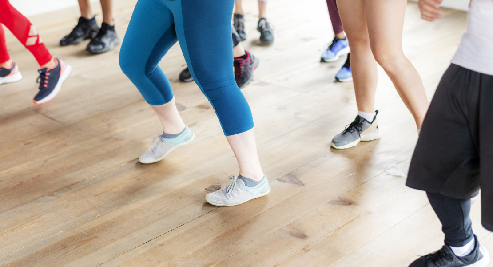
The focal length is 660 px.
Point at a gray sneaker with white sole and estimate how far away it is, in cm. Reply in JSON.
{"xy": [357, 133], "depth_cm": 274.1}
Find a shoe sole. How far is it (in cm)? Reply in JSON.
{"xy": [241, 203], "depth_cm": 242.8}
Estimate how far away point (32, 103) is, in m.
3.468
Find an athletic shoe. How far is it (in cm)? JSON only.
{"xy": [454, 260], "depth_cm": 195.3}
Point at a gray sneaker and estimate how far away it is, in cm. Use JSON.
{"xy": [238, 193], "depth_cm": 241.4}
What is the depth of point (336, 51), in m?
3.764
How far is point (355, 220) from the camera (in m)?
2.293
